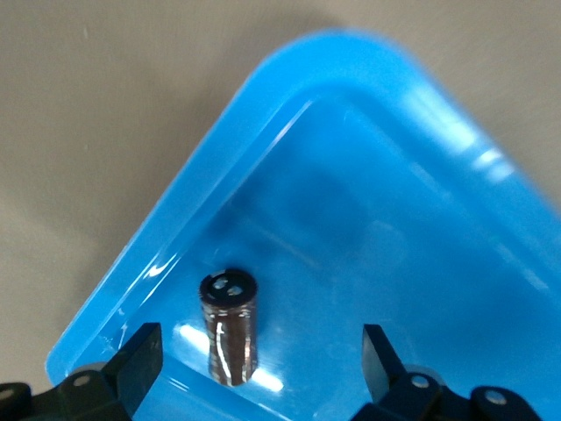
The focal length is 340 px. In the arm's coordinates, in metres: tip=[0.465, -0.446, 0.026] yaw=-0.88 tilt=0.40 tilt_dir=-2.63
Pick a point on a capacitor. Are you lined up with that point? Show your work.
Capacitor: at (230, 325)
Spot straight below the gripper: (267, 305)
Offset right in the picture ≈ -0.014 m
Offset up in the picture ≈ 0.009 m (measured parallel to the ground, though from here the point appears below the landing spot)
Picture right, in the arm's axes = (cos(yaw), sin(yaw)) = (cos(-0.88), sin(-0.88)) = (0.637, -0.771)
Picture up, in the arm's axes = (-sin(yaw), cos(yaw)) = (0.771, 0.637)
Move = offset right · picture right + offset up · picture up = -0.014 · (0.637, -0.771) + 0.009 · (0.771, 0.637) = (-0.002, 0.017) m
Goal = tip + move = (0.465, -0.446) + (-0.002, 0.017) = (0.463, -0.429) m
Length of the move = √((-0.002)² + 0.017²) = 0.017 m
Lined up (within 0.02 m)? 0.017 < 0.02, so yes
